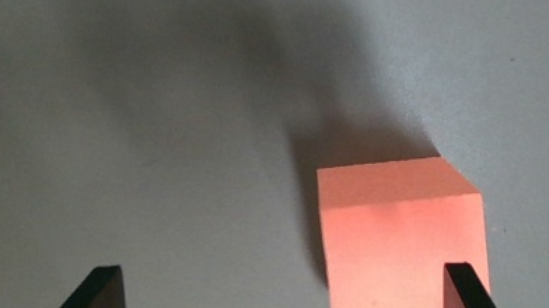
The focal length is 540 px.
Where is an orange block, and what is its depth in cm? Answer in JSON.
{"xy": [397, 219], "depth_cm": 19.7}
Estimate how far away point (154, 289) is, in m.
0.25
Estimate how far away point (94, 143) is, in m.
0.25
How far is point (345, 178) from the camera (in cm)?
23.1
